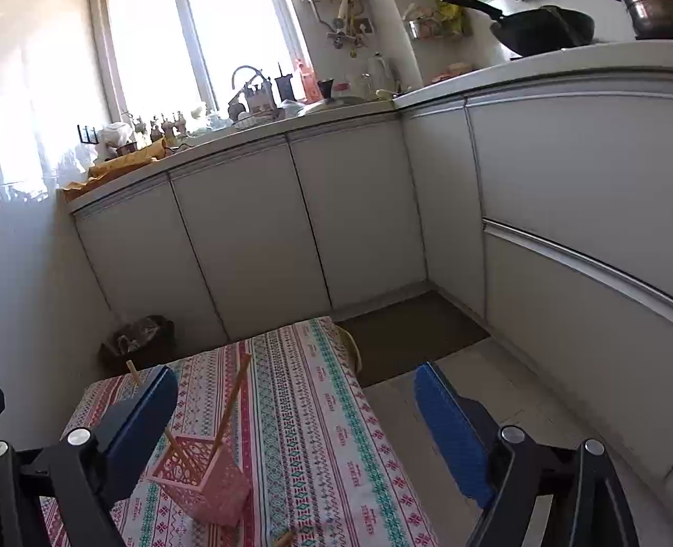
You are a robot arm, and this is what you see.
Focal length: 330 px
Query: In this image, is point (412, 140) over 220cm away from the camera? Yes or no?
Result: no
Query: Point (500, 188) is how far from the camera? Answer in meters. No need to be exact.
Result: 0.68m
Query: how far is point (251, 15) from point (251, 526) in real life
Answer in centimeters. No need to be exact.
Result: 198cm
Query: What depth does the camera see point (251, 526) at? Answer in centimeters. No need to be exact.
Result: 28cm
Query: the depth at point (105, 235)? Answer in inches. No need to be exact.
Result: 35in
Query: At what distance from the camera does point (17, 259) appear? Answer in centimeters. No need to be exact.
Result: 53cm
